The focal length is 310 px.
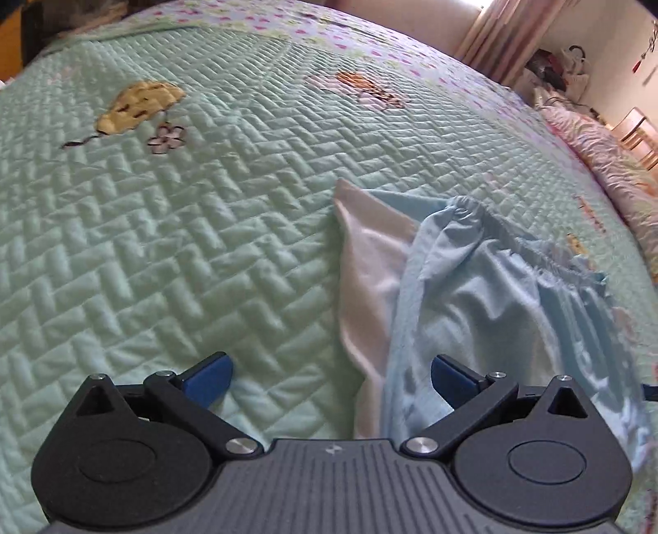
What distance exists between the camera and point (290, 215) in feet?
0.655

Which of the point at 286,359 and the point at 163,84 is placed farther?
the point at 163,84

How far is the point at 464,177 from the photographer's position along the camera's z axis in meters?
0.317

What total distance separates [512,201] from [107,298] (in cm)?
42.1

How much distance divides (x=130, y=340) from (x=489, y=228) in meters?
0.276

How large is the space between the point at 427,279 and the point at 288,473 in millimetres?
157

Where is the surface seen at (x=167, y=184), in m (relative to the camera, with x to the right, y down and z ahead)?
(-0.112, -0.068, 0.179)

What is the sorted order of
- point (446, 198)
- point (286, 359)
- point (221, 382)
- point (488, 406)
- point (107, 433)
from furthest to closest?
point (446, 198) → point (286, 359) → point (221, 382) → point (488, 406) → point (107, 433)

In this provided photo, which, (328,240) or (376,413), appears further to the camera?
(328,240)

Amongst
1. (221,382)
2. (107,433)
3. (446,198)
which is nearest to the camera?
(107,433)

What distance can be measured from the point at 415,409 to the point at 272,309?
0.094 metres

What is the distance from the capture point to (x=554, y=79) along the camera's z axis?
4.329 ft

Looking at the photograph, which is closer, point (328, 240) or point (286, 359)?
point (286, 359)

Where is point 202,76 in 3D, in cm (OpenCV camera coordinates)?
(-14.7, -23.7, 26.6)

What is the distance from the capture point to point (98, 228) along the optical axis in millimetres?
146

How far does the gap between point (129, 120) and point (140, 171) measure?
0.075 meters

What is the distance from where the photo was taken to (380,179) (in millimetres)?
254

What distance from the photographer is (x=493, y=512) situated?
0.038 meters

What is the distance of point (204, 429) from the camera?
0.215 ft

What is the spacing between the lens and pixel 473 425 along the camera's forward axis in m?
0.068

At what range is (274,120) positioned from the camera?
25.2 cm

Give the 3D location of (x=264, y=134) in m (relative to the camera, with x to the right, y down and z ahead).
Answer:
(-0.058, -0.130, 0.236)

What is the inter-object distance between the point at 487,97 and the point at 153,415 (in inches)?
39.82
